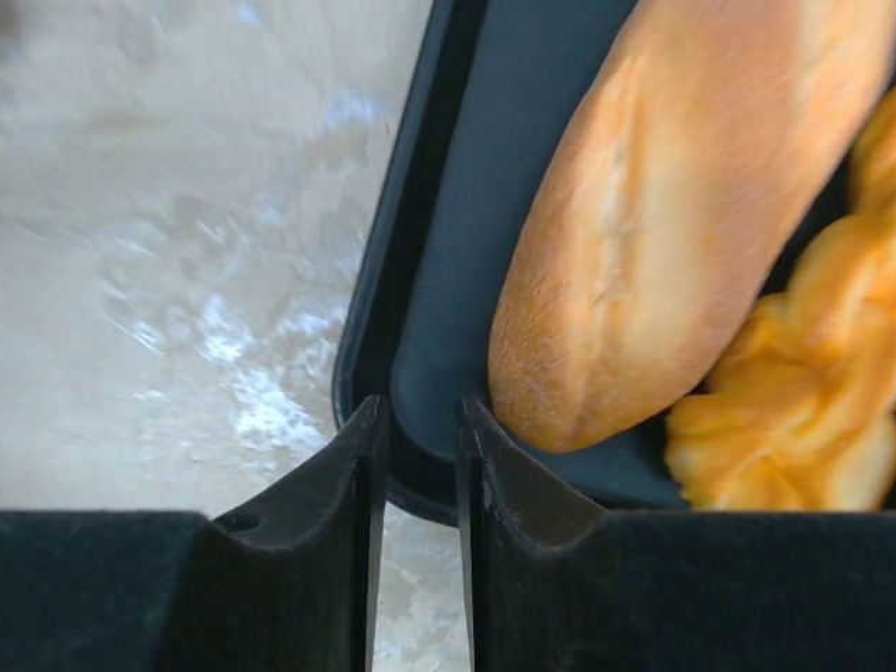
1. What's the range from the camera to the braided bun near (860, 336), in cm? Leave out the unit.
16.3
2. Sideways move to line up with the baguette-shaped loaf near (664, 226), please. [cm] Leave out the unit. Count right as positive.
6.1
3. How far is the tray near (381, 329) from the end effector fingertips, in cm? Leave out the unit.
5.2
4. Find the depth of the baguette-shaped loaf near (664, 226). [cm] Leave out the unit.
15.3
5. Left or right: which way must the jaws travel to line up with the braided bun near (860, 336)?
right
